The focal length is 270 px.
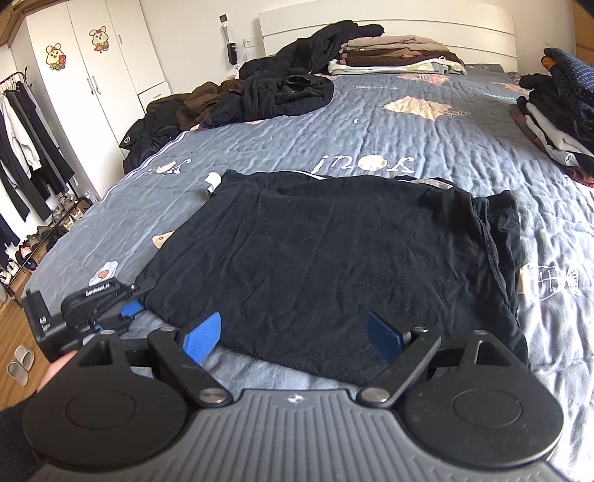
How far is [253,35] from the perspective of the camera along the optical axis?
5.332 ft

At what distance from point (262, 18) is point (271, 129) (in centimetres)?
149.9

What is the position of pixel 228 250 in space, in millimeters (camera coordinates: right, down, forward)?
(-94, 2, 397)

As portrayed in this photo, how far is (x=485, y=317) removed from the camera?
0.235 m

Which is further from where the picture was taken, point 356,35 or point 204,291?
point 356,35

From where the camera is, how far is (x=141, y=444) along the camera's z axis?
38mm

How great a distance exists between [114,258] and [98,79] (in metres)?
2.063

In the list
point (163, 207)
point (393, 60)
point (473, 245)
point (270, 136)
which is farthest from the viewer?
point (393, 60)

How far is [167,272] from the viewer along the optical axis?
367 mm

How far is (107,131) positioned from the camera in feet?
5.552

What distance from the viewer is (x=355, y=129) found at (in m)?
0.652

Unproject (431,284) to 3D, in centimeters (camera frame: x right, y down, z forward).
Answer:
(15.7, 4.0, 28.5)

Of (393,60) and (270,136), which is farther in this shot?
(393,60)

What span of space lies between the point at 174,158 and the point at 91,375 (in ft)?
2.803

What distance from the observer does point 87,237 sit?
0.567 metres

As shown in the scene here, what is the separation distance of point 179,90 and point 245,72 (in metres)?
1.222

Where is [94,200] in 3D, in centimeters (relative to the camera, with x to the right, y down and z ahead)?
(-157.3, -38.6, 174.8)

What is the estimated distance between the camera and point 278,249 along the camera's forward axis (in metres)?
0.377

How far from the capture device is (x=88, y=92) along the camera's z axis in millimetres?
1420

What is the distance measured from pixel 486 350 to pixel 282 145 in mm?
654

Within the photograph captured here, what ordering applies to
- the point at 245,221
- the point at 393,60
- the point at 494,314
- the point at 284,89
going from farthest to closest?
the point at 393,60
the point at 284,89
the point at 245,221
the point at 494,314

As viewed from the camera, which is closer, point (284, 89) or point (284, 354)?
point (284, 354)

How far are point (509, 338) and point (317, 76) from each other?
880 mm
